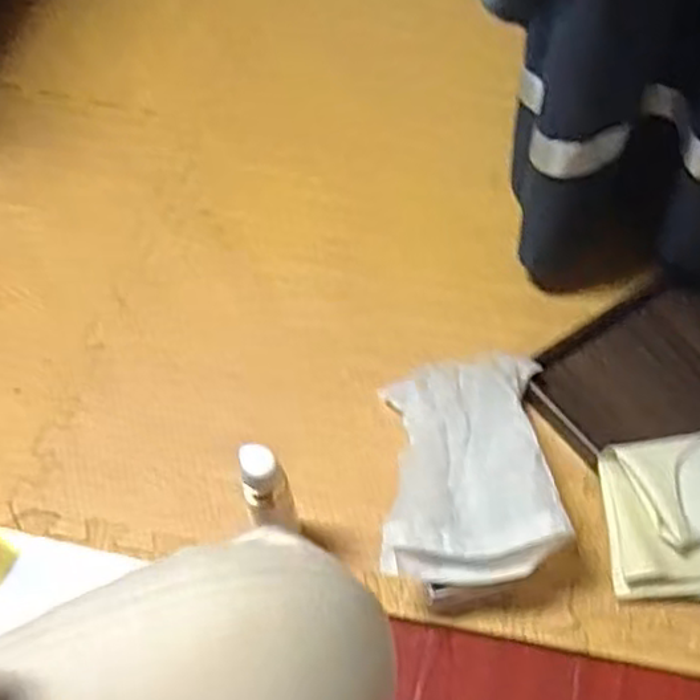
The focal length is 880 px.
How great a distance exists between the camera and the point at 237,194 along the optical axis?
1.155m

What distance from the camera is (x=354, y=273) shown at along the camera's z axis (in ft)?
3.565

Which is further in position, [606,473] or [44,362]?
[44,362]

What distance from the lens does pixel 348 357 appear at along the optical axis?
3.340ft

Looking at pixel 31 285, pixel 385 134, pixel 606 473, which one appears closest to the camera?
pixel 606 473

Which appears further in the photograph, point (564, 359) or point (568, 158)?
point (564, 359)

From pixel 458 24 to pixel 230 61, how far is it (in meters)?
0.329

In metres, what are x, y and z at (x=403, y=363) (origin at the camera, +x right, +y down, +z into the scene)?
(0.064, 0.019, 0.998)

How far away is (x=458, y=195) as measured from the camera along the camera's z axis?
115.4 centimetres

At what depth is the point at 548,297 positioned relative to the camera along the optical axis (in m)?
1.033

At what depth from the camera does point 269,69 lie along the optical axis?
4.127 ft

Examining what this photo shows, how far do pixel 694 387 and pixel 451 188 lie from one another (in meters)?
0.413

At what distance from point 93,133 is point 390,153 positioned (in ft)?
1.208

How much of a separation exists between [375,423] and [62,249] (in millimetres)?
439

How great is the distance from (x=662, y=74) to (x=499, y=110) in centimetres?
37.1

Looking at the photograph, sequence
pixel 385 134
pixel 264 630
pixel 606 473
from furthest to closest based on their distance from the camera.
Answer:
pixel 385 134, pixel 606 473, pixel 264 630

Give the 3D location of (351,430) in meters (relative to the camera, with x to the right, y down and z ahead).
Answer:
(0.005, 0.089, 0.949)

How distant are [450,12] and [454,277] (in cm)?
48.0

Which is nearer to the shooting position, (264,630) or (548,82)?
(264,630)

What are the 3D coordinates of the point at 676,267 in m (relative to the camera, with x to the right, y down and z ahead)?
(0.381, -0.094, 1.006)

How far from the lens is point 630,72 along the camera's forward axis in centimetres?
87.7

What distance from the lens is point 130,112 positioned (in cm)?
119.9

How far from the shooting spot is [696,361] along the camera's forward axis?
941 mm
